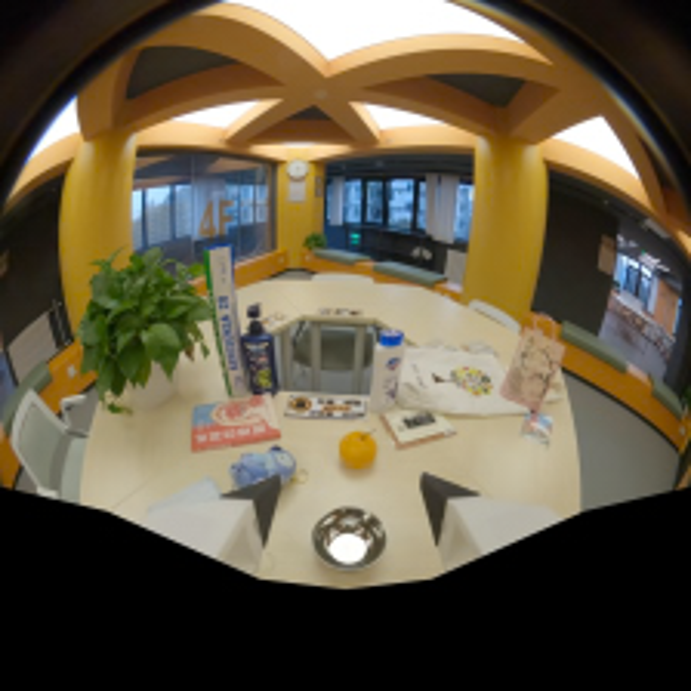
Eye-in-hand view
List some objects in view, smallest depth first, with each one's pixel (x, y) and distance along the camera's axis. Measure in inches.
- metal bowl: [347, 538], 13.8 in
- blue plush toy: [248, 470], 15.5 in
- orange fruit: [356, 448], 18.7 in
- tall blue white box: [220, 263], 20.3 in
- white bottle: [390, 347], 22.4 in
- red and blue book: [242, 421], 22.7 in
- small white notebook: [408, 427], 23.3 in
- dark blue pump bottle: [257, 347], 23.6 in
- pink paper bag: [538, 359], 24.8 in
- white tote bag: [448, 380], 29.9 in
- gray chair: [479, 306], 57.2 in
- green potted plant: [316, 239], 181.3 in

